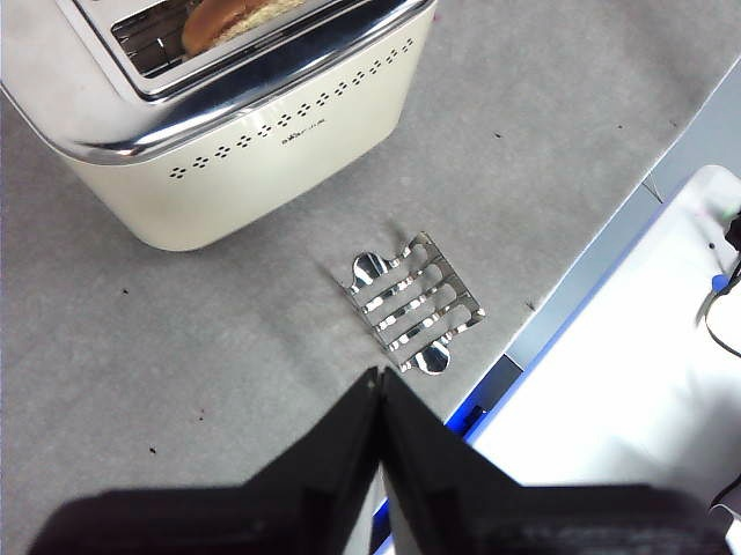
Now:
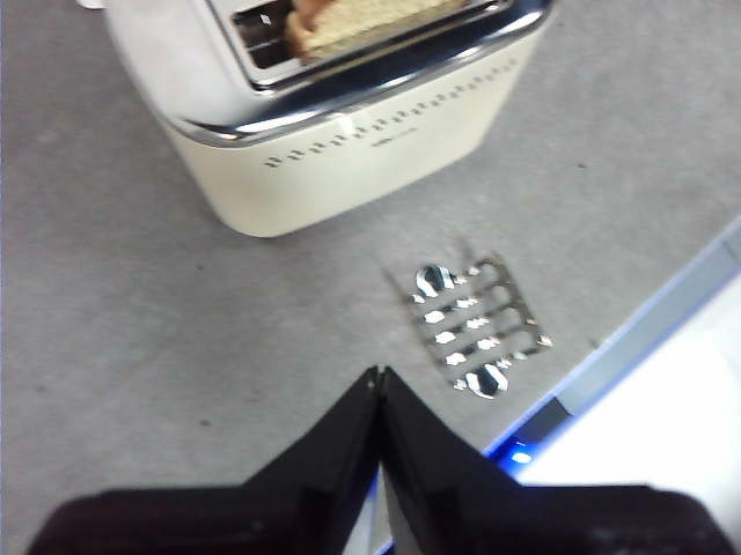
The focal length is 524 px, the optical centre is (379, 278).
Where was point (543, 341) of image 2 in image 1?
[482, 311]
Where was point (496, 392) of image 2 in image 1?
[443, 368]
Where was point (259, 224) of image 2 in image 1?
[181, 238]
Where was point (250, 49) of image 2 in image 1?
[135, 58]
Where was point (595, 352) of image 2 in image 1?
[533, 313]
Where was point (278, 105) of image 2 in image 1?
[173, 113]
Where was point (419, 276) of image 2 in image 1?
[356, 266]
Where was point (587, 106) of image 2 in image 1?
[495, 76]
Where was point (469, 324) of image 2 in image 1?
[409, 305]
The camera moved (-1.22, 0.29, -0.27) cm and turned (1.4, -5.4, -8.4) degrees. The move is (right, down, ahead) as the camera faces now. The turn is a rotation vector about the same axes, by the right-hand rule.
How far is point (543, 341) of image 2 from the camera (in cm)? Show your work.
Same point in image 1: (482, 311)
Lens distortion: small
Without the rotation = (482, 311) rotated by (-1.4, 5.4, 8.4) degrees = (527, 344)
Parallax in x = 527 − 543 = -16 px
Pixels from centre = 527 − 379 = 148 px
Depth = (focal length × move right − pixels from centre × move ahead) ÷ parallax = (524 × (-1.22) − 148 × (-0.27)) ÷ (-16) = (-639.28 − (-39.96)) ÷ (-16) = -599.32 ÷ (-16) = 37.5 cm
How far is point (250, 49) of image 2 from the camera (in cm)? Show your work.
Same point in image 1: (135, 58)
Lens distortion: small
Without the rotation = (135, 58) rotated by (-1.4, 5.4, 8.4) degrees = (226, 52)
Parallax in x = 226 − 250 = -24 px
Pixels from centre = 226 − 379 = -153 px
Depth = (focal length × move right − pixels from centre × move ahead) ÷ parallax = (524 × (-1.22) − (-153) × (-0.27)) ÷ (-24) = (-639.28 − 41.31) ÷ (-24) = -680.59 ÷ (-24) = 28.4 cm
